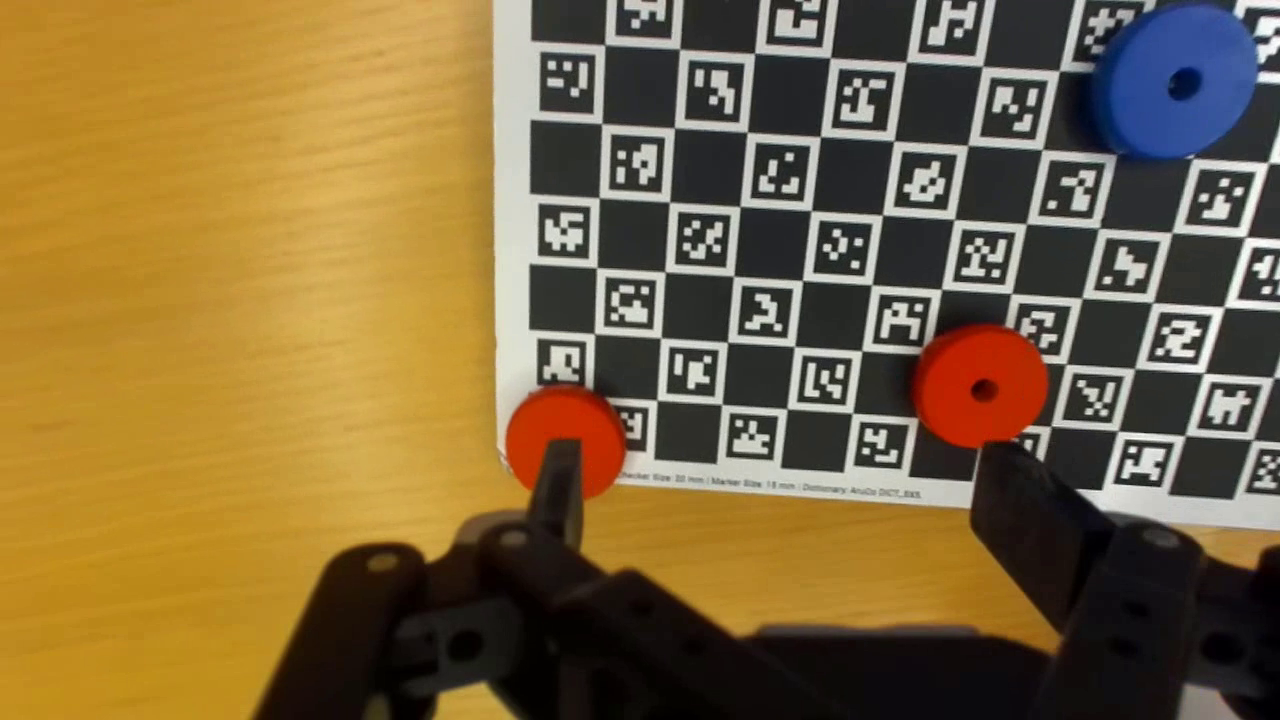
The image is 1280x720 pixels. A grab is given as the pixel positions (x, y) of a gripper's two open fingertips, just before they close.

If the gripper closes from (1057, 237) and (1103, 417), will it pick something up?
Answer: No

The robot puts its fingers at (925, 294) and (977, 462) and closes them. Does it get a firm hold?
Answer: Yes

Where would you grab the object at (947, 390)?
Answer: [[895, 446], [1045, 302]]

